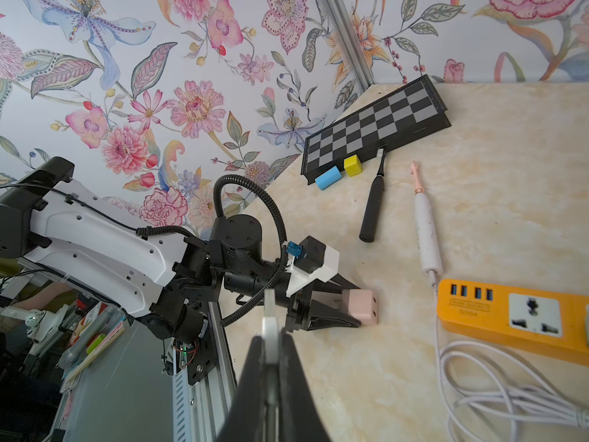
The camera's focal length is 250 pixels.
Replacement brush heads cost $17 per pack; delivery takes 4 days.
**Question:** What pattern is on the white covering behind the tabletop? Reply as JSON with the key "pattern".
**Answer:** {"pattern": "floral"}

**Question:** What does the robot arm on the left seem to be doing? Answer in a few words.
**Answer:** Gripping a small pink block

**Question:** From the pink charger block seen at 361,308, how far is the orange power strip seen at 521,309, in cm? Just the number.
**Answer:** 16.1

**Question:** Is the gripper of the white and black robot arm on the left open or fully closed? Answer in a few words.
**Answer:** Partly open

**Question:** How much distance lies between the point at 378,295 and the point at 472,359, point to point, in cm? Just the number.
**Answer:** 12.2

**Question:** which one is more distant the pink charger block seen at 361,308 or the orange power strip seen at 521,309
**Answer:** pink charger block

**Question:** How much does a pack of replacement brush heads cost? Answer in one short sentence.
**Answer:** A pack of replacement brush heads costs $17.

